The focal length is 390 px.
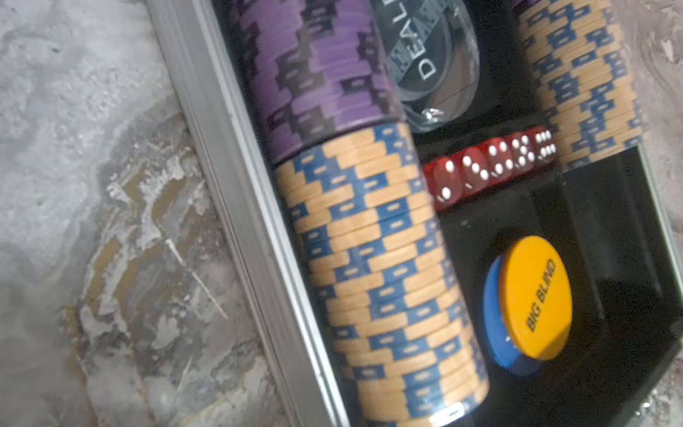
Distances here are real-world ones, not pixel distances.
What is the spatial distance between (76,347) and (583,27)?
214 millimetres

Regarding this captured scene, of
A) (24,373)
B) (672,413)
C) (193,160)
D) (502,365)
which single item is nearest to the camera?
(24,373)

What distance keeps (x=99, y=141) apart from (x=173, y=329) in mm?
52

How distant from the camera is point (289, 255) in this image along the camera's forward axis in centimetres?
9.0

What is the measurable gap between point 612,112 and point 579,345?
9.4 cm

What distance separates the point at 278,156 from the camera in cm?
9.8

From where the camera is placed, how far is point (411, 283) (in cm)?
9.3

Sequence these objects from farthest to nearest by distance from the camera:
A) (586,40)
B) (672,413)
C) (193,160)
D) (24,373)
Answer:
(672,413), (586,40), (193,160), (24,373)

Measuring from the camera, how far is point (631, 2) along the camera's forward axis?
332mm

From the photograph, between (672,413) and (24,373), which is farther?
(672,413)

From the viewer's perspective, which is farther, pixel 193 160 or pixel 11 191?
pixel 193 160

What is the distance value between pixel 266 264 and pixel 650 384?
0.512 ft

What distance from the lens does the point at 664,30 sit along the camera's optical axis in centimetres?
35.8

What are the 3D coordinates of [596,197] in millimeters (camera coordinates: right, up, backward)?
(119, 6, -201)

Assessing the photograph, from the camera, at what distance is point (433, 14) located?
15.9 cm

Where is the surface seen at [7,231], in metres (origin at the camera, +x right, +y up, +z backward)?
(-0.080, -0.004, -0.084)

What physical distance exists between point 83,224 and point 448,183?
4.55 inches

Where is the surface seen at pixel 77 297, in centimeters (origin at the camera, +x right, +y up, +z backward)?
(-6.6, -2.0, -8.9)

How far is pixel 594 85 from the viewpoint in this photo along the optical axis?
18.1cm

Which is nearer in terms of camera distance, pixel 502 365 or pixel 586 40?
pixel 502 365

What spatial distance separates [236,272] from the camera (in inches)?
4.47

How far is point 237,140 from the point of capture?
89 mm
